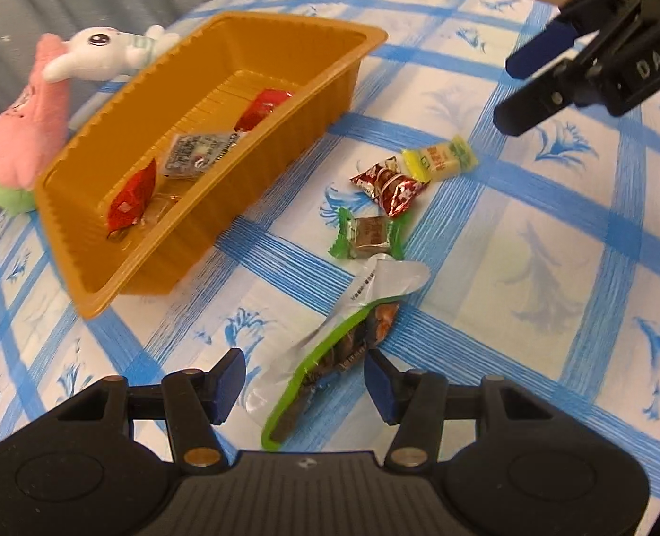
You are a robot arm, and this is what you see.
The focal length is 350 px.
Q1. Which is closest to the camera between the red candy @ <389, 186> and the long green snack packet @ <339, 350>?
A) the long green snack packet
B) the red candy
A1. A

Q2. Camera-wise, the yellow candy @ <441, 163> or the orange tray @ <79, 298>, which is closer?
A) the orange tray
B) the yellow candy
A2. A

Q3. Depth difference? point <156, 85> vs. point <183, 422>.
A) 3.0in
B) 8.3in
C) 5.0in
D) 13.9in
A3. B

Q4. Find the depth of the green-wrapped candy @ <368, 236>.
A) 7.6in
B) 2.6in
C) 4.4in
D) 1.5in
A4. A

